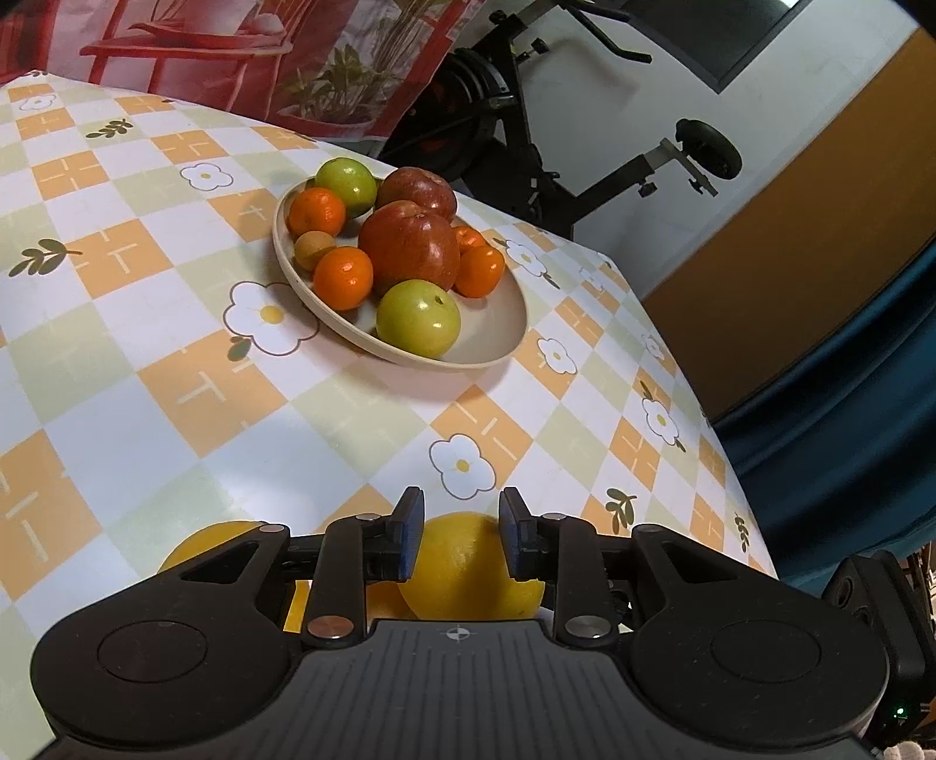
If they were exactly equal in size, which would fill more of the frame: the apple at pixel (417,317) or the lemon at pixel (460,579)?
the lemon
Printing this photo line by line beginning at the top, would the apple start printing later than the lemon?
no
